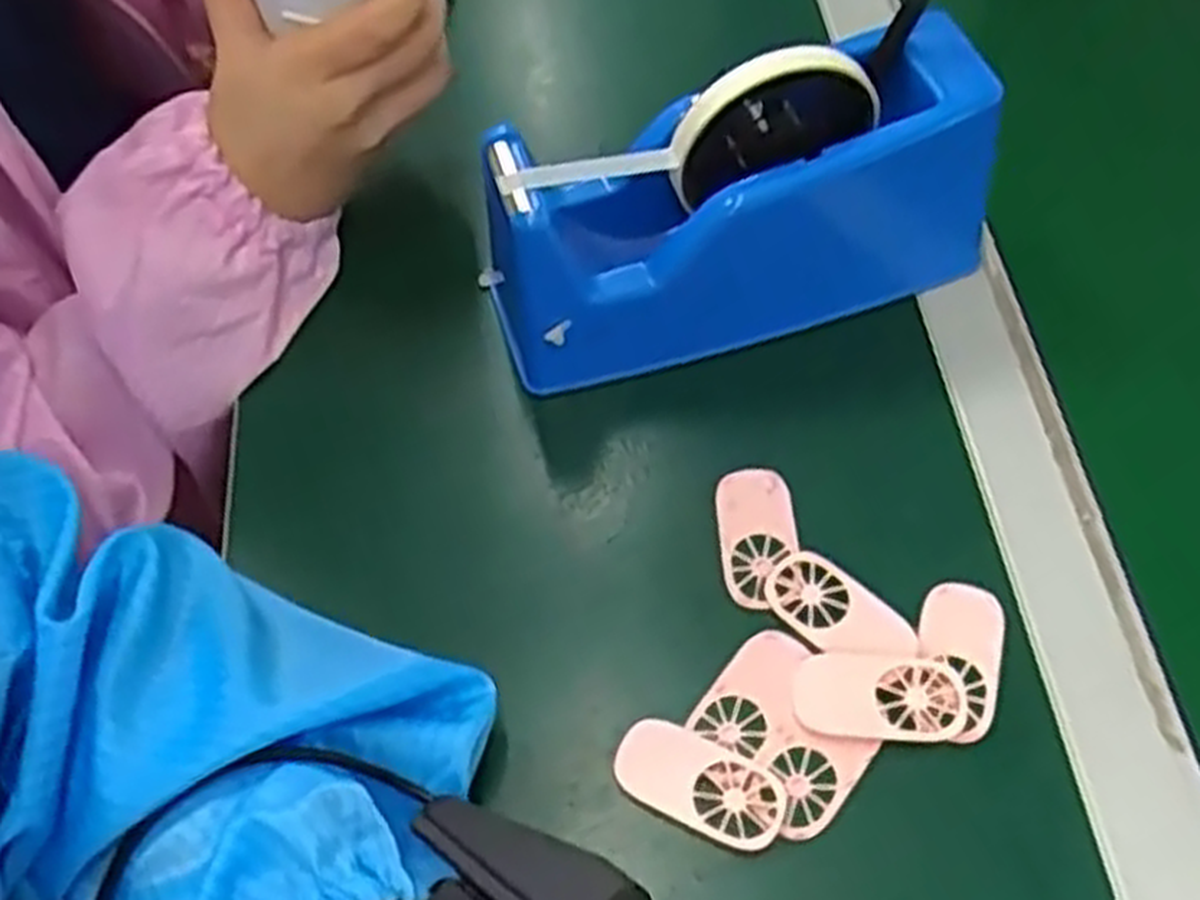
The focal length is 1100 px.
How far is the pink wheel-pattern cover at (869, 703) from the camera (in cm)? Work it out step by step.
Opposite edges: (791, 692), (968, 705)
Real size ≈ 6.1 cm
Size in the image = √((968 − 791)² + (705 − 692)²) = 177 px
Distance = focal length × real size / size in the image = 1100 × 6.1 / 177 = 37.9 cm
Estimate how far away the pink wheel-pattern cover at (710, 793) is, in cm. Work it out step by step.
Opposite edges: (618, 745), (781, 824)
Real size ≈ 6.1 cm
Size in the image = √((781 − 618)² + (824 − 745)²) = 181 px
Distance = focal length × real size / size in the image = 1100 × 6.1 / 181 = 37.1 cm
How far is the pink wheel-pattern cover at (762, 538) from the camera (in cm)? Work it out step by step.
Opposite edges: (748, 469), (766, 610)
Real size ≈ 5.4 cm
Size in the image = √((766 − 748)² + (610 − 469)²) = 142 px
Distance = focal length × real size / size in the image = 1100 × 5.4 / 142 = 41.8 cm
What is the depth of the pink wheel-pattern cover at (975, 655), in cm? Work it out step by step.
Opposite edges: (972, 584), (954, 743)
Real size ≈ 5.6 cm
Size in the image = √((972 − 954)² + (743 − 584)²) = 160 px
Distance = focal length × real size / size in the image = 1100 × 5.6 / 160 = 38.5 cm
